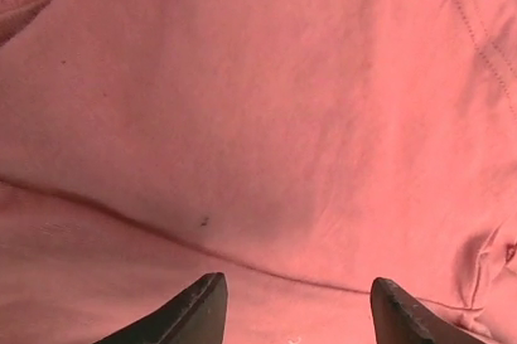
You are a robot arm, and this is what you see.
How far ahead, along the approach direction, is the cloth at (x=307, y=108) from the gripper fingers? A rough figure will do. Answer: 49 mm.
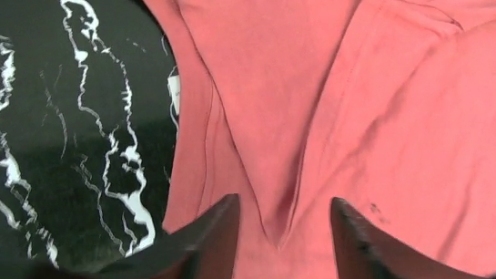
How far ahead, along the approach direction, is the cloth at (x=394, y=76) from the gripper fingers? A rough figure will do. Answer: 136 mm.
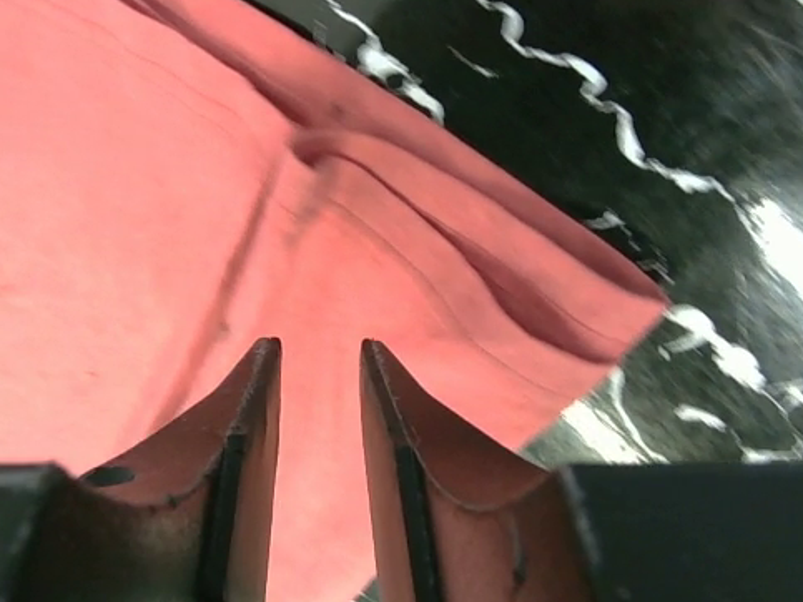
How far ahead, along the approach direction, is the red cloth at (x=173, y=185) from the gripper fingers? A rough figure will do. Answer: 80 mm.
